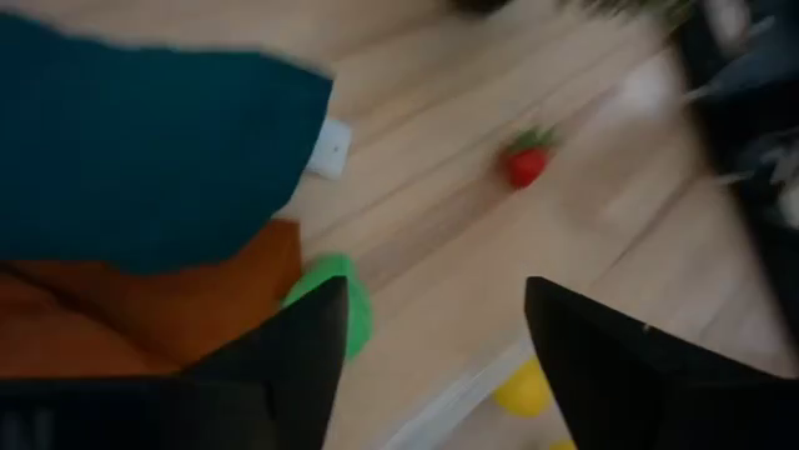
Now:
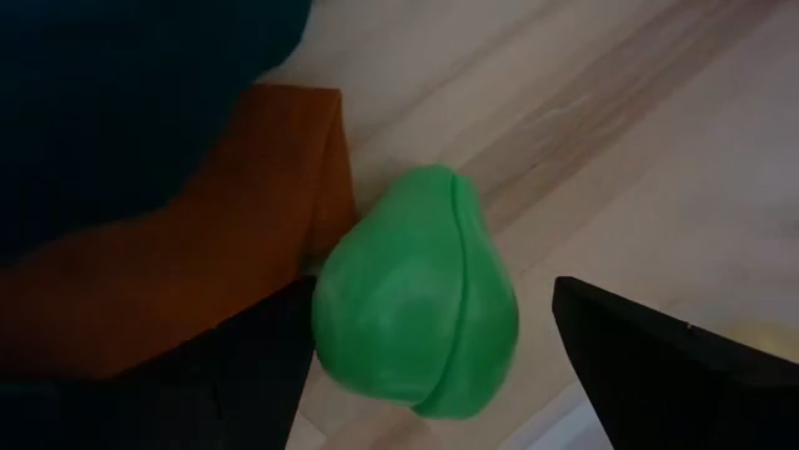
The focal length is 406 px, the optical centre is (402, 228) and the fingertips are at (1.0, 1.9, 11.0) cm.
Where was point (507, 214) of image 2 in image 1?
[374, 288]
